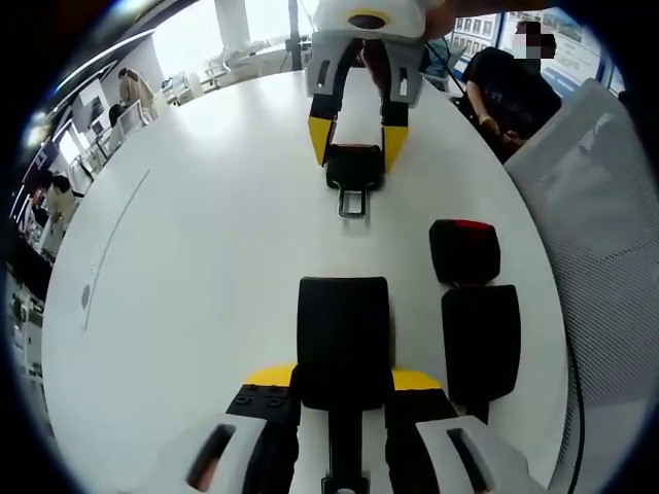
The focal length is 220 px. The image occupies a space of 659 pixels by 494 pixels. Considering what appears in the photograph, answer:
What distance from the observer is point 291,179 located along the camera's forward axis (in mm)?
193

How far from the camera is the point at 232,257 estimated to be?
15.6 cm

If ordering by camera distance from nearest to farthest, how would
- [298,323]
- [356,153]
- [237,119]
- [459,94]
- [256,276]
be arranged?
[298,323] < [256,276] < [356,153] < [237,119] < [459,94]

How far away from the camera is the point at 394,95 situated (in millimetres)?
138

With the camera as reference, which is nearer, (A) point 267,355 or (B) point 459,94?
(A) point 267,355

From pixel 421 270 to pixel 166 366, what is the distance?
210 mm

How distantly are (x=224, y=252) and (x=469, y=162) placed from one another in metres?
0.280

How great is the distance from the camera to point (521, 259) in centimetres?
15.3

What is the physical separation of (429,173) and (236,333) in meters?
0.225

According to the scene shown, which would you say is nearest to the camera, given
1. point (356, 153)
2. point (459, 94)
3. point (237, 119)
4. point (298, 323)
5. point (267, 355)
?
point (298, 323)

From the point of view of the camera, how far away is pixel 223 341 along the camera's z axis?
0.127 metres

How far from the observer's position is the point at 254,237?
16.5 cm

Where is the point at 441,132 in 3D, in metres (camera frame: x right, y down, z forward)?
(0.143, -0.178, 0.239)

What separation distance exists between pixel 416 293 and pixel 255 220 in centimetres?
13.9

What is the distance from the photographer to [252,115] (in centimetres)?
27.2

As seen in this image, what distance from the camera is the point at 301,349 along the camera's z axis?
0.098 meters

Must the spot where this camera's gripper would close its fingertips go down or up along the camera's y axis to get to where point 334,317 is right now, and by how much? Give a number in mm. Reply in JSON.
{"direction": "up", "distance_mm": 31}

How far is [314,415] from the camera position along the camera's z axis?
108mm

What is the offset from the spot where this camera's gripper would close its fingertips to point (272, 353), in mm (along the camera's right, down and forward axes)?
(-46, 1, 10)

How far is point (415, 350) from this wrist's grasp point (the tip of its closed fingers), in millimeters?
47

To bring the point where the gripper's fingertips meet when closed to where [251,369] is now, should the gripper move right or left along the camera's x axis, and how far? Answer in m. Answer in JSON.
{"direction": "left", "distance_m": 0.059}

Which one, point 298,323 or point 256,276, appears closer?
point 298,323

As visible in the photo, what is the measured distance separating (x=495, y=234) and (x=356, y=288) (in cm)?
11.9

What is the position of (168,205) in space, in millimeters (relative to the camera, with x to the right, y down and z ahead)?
(-197, -64, 189)

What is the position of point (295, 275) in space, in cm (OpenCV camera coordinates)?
(-3.0, 1.1, 15.0)

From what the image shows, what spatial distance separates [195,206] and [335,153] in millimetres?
151

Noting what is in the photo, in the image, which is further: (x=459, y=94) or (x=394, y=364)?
(x=459, y=94)
